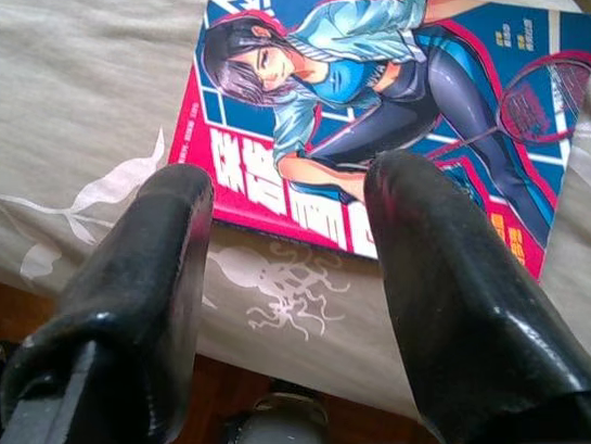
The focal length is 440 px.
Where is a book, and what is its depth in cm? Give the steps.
Pixel: (320, 74)
Edges: (185, 92), (569, 149)
Span in the image = √((569 − 185)² + (149 − 92)²) = 388 px
Real span ≈ 21.4 cm
Distance from the camera = focal length × real span ÷ span in the image = 440 × 21.4 ÷ 388 = 24.3 cm
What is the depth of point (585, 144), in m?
0.23
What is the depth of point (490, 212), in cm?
23.1
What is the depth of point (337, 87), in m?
0.24
